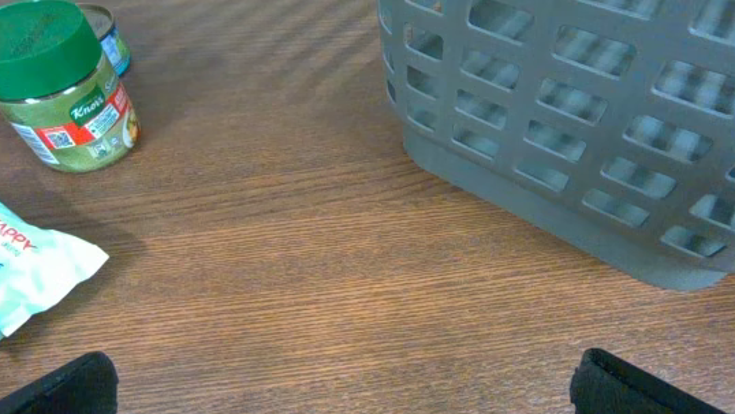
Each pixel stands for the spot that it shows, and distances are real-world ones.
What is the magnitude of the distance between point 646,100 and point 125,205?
27.4cm

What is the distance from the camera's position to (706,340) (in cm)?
21.4

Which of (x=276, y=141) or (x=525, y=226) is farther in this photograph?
(x=276, y=141)

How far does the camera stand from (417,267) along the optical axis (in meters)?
0.240

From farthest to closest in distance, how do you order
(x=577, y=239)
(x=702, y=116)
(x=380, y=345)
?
(x=577, y=239) > (x=380, y=345) > (x=702, y=116)

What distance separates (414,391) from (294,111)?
0.210 m

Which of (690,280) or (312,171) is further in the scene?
(312,171)

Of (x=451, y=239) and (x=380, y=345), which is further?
(x=451, y=239)

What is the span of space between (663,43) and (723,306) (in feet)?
0.522

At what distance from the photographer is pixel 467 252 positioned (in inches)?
9.70

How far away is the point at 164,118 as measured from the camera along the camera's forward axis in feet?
1.050

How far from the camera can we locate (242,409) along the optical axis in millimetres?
196

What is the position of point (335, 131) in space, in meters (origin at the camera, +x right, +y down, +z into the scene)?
(-0.022, -0.052, 0.308)

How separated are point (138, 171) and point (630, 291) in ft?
0.983

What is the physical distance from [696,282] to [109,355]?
0.291 meters

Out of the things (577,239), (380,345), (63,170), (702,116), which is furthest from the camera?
(63,170)

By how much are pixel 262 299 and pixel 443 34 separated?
0.503ft

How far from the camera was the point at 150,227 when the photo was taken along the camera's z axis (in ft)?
0.848

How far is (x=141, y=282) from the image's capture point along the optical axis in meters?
0.236

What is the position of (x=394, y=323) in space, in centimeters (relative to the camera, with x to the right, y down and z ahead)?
(1.3, 5.8, 22.1)

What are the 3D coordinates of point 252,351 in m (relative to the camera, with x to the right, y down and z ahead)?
(-0.056, 0.070, 0.212)

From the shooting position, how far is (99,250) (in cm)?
22.5

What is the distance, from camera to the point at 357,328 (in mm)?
219
